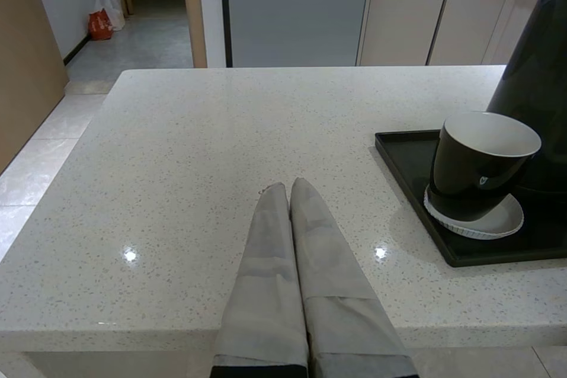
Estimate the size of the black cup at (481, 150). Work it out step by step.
Actual size: about 12.0 cm
Endpoints: (441, 213), (504, 116)
Size in pixels = sqrt((504 - 441)^2 + (213 - 116)^2) = 116 px
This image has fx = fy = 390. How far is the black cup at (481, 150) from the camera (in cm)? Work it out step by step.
Distance from the camera = focal length * actual size / size in pixels = 390 * 12.0 / 116 = 40.3 cm
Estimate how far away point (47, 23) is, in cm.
248.7
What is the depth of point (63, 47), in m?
2.985
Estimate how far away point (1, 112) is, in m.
1.929
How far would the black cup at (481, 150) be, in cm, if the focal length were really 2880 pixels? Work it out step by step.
Distance from the camera = focal length * actual size / size in pixels = 2880 * 12.0 / 116 = 297.9 cm
